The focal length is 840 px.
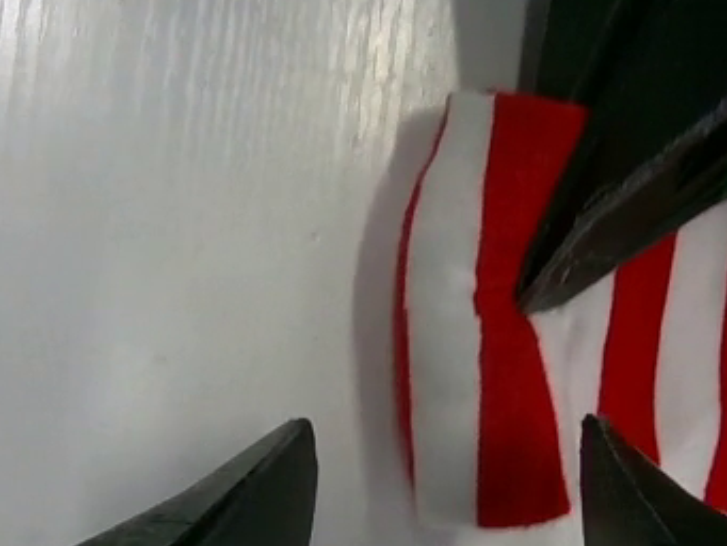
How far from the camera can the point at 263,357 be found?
17.3 cm

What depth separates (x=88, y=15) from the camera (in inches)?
6.39

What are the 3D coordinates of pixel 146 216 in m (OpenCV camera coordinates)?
(-0.041, -0.010, 0.166)

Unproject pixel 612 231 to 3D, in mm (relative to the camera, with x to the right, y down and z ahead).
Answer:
(47, -8, 154)

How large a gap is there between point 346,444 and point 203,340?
0.120 feet

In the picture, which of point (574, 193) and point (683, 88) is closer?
point (683, 88)

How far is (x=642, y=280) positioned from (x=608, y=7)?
0.215ft

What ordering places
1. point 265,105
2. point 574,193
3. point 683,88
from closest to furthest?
point 683,88
point 574,193
point 265,105

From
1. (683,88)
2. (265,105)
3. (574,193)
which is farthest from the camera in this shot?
(265,105)

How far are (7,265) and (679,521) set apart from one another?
0.415 ft

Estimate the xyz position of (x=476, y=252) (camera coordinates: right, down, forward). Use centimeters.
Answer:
(2.2, -0.4, 16.0)

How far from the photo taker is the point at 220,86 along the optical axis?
0.167 metres

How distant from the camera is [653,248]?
0.181 meters

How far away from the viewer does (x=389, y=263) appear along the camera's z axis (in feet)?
0.579

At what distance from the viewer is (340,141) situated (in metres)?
0.173

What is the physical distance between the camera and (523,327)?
16.6 cm

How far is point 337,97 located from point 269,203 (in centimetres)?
2.5

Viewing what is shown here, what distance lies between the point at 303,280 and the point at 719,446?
0.107 m

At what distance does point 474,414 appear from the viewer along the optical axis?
0.539ft

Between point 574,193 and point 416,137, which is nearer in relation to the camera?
point 574,193

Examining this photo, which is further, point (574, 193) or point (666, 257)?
point (666, 257)

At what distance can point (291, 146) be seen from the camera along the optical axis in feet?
0.560
